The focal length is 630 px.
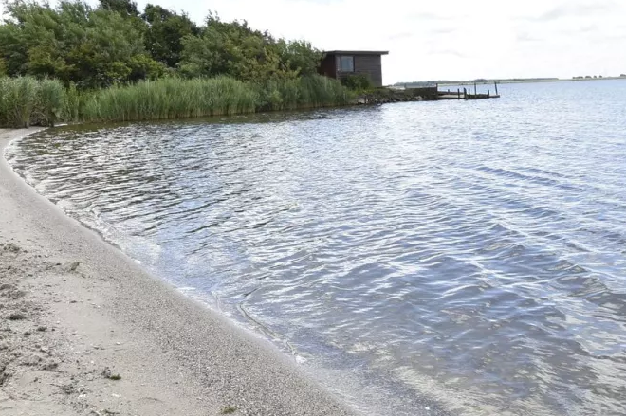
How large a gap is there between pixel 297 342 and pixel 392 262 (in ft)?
9.22

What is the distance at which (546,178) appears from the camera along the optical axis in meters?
15.7

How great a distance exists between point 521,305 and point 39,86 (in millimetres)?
31759

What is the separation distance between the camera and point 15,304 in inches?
227

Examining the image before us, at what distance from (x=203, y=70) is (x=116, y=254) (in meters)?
42.4

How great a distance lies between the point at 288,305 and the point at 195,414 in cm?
289

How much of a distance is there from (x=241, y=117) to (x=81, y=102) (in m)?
10.5

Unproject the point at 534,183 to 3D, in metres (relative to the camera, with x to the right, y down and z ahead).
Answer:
(5.18, -0.67, 15.03)

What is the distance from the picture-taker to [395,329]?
6.29m

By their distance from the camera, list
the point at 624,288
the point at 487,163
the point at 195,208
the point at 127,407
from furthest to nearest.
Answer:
1. the point at 487,163
2. the point at 195,208
3. the point at 624,288
4. the point at 127,407

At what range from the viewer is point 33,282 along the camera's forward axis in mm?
6518

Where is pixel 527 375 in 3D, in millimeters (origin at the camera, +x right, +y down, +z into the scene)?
(1713, 1303, 5357)

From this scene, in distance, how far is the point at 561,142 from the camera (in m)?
25.2

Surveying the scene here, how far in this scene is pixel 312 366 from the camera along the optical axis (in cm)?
547

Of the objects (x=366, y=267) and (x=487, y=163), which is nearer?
(x=366, y=267)

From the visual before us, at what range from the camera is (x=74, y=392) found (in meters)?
4.17

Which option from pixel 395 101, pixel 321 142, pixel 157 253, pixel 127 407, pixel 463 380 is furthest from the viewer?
pixel 395 101

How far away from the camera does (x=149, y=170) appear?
16786mm

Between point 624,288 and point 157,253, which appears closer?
point 624,288

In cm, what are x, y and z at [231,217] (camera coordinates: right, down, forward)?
(-145, 11, 1118)

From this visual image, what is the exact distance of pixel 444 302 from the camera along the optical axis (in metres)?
7.01

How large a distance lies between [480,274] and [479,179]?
809 centimetres
